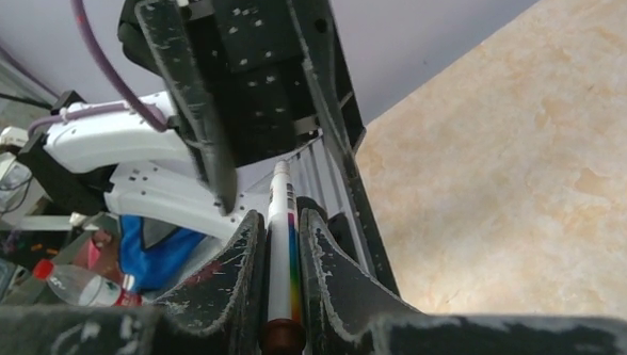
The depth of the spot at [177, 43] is 22.4 cm.
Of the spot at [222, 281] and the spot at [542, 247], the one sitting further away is the spot at [542, 247].
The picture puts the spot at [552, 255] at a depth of 47.4 cm.
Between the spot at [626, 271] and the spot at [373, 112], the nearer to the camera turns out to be the spot at [626, 271].
